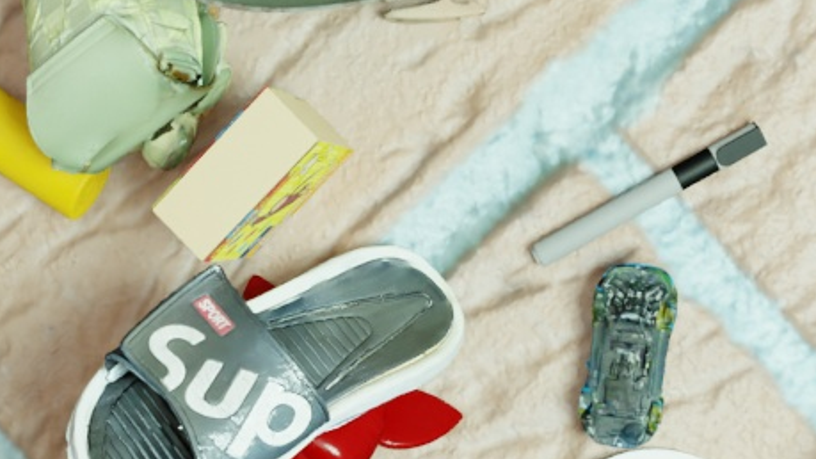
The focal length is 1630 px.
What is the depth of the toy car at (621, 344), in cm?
93.2
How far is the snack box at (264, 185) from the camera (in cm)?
91.2
